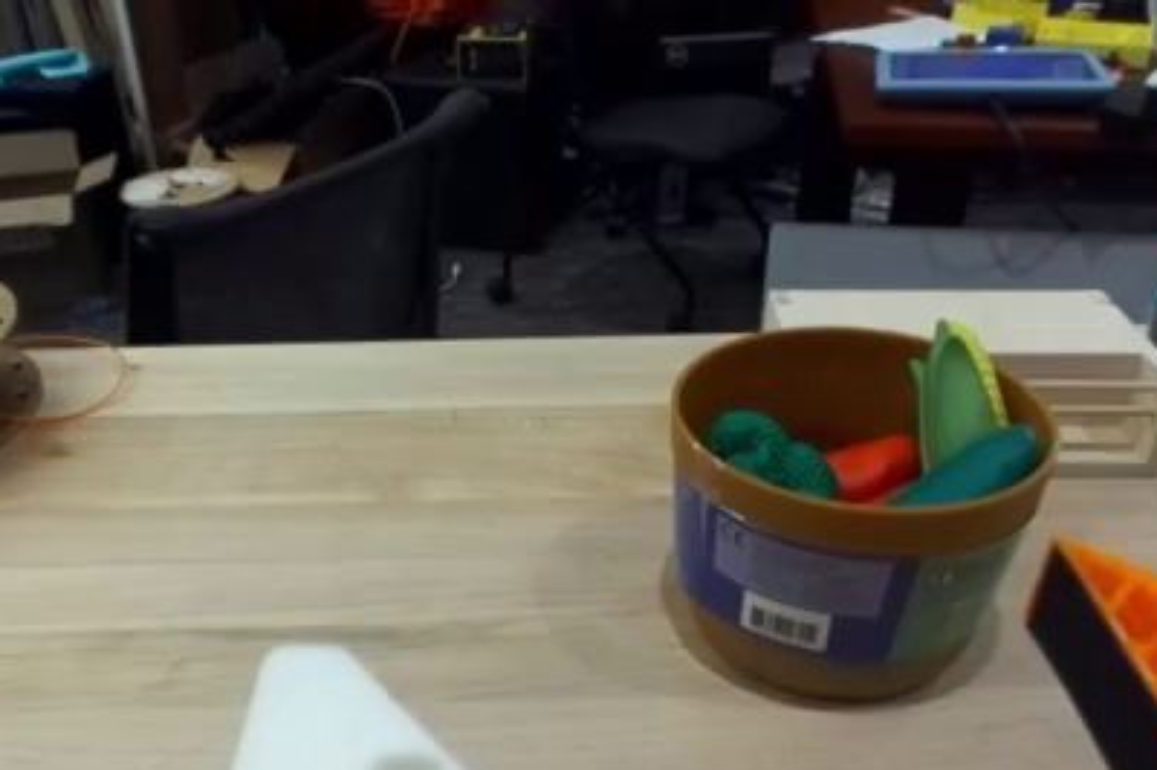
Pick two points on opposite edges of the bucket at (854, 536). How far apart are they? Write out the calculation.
Actual size: about 12.0 cm
Edges: (676, 507), (1028, 523)
Size in the image = sqrt((1028 - 676)^2 + (523 - 507)^2) = 352 px
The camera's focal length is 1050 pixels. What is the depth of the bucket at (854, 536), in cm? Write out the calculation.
Depth = focal length * actual size / size in the image = 1050 * 12.0 / 352 = 35.8 cm
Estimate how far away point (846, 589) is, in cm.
36.0
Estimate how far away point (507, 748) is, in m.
0.39
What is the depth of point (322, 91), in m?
3.06
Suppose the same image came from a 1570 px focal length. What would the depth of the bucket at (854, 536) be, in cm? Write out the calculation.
Depth = focal length * actual size / size in the image = 1570 * 12.0 / 352 = 53.5 cm
